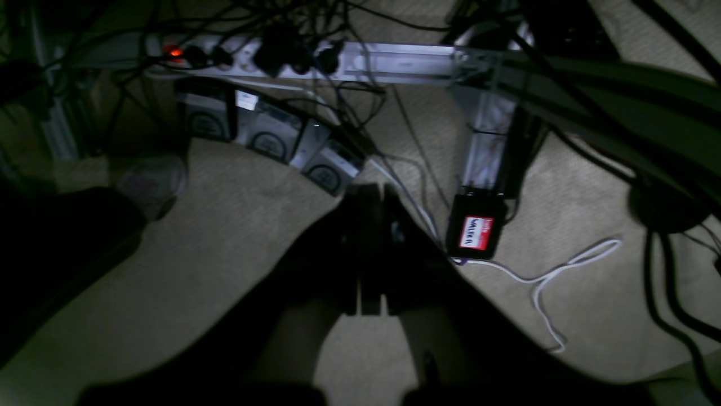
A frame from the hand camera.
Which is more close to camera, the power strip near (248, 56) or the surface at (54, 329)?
The power strip near (248, 56).

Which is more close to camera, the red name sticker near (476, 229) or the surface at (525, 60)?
The surface at (525, 60).

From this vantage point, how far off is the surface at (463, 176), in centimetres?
58.6 centimetres.

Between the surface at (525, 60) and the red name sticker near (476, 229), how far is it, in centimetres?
32.3 centimetres.

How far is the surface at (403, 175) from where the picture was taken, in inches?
25.1 inches.

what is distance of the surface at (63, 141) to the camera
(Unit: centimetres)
55.7 centimetres.

